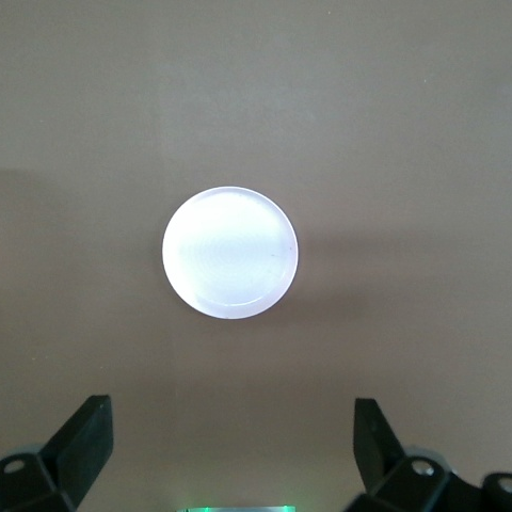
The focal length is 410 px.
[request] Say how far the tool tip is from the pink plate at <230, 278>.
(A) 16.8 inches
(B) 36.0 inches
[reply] A
